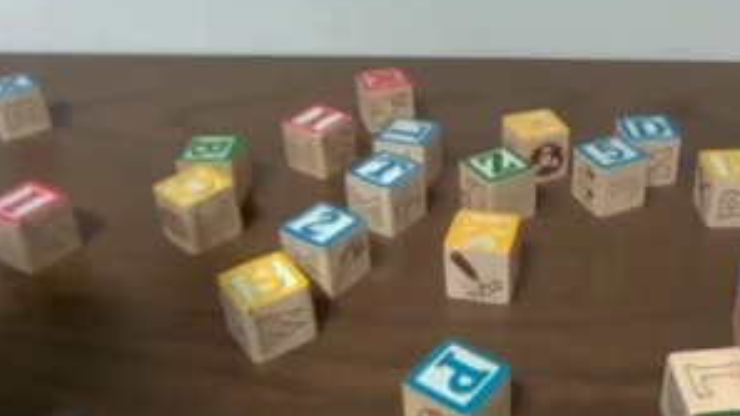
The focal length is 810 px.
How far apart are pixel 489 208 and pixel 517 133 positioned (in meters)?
0.059

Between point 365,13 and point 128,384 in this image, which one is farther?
point 365,13

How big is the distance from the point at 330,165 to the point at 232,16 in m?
0.217

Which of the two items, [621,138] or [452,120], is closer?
[621,138]

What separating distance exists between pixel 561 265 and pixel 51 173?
12.23 inches

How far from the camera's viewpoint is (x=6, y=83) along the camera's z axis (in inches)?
21.65

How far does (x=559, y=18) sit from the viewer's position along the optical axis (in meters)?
0.594

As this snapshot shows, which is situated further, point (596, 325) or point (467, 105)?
point (467, 105)

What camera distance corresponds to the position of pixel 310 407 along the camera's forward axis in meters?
0.334

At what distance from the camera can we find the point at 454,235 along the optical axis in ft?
1.216

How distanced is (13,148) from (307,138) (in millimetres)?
200

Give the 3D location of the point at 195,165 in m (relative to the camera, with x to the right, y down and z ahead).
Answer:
(-0.090, -0.023, 0.452)

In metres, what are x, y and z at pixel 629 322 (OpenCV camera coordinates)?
(0.118, 0.052, 0.356)

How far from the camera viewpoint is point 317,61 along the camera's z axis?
0.634 metres

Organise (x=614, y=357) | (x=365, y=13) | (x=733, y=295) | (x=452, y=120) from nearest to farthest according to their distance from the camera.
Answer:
(x=614, y=357) < (x=733, y=295) < (x=452, y=120) < (x=365, y=13)

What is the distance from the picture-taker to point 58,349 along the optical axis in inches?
14.98

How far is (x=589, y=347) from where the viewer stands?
1.131 feet

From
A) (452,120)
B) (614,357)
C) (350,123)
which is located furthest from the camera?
(452,120)

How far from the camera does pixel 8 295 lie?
41.8 cm

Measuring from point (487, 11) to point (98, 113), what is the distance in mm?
283

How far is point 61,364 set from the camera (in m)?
0.371

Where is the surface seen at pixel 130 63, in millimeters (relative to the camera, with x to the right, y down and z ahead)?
(-178, -111, 653)

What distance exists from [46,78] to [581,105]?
394mm
